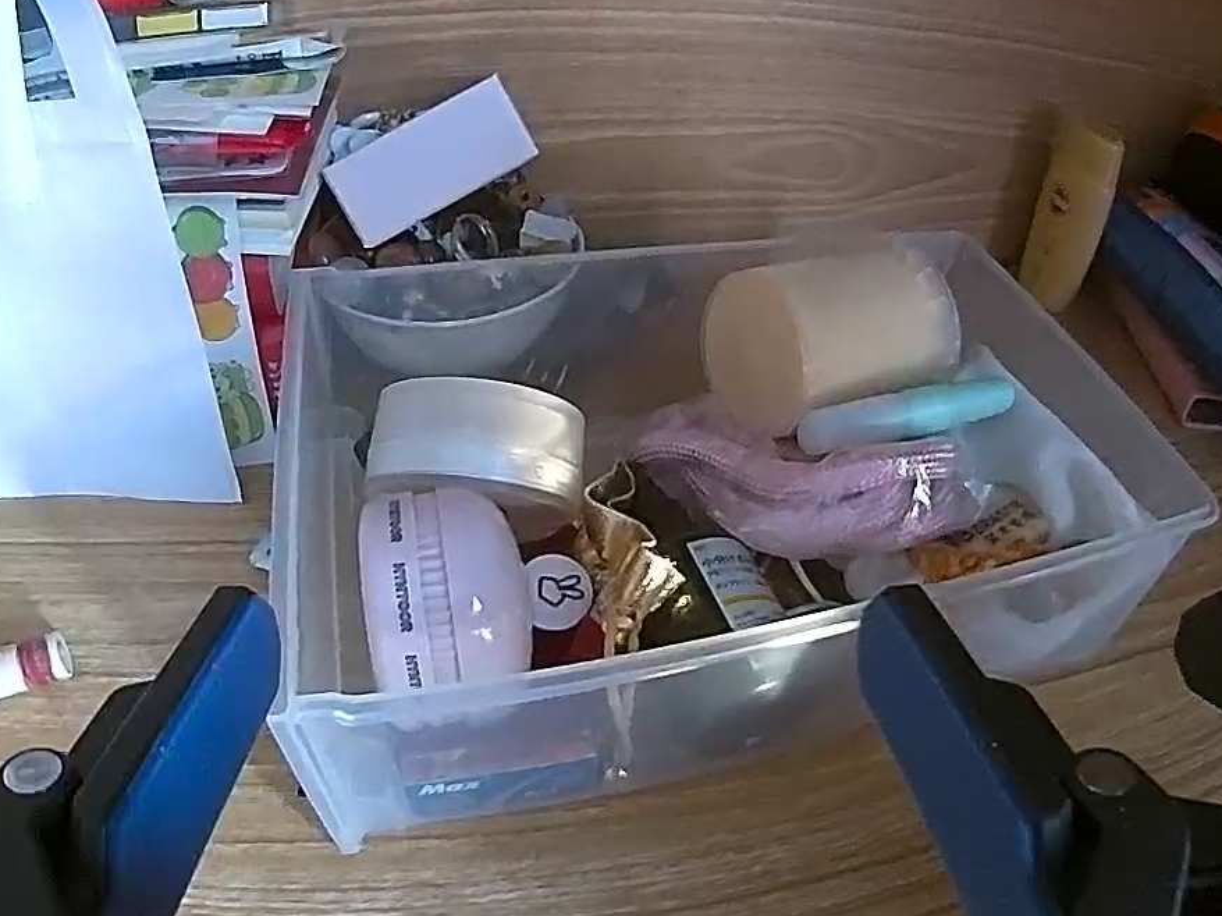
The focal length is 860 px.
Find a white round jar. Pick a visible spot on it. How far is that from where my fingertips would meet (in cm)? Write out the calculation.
Where the fingertips would meet: pixel (568, 596), depth ≈ 13.1 cm
White round jar: pixel (473, 439), depth ≈ 22.7 cm
Ahead = object depth − fingertip depth = 22.7 − 13.1 = 9.6 cm
Right of the fingertips ≈ -2.5 cm
Down from the fingertips ≈ -1.7 cm
Straight-line distance = √(ahead² + right² + down²) = √(9.6² + (-2.5)² + (-1.7)²) = 10.1 cm
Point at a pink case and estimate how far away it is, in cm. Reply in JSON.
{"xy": [439, 592], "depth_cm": 19.2}
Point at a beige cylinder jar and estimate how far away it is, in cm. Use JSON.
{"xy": [828, 334], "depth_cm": 23.9}
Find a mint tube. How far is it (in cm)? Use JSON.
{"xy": [905, 418], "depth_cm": 23.4}
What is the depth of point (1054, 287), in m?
0.400
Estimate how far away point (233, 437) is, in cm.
29.5
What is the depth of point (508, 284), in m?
0.287
